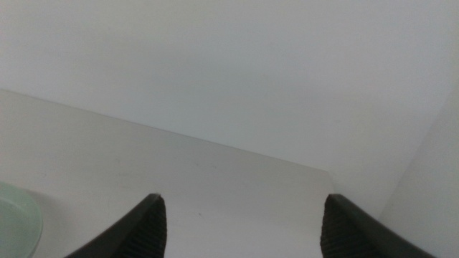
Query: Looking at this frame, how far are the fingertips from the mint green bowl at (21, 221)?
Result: 35.8 centimeters.
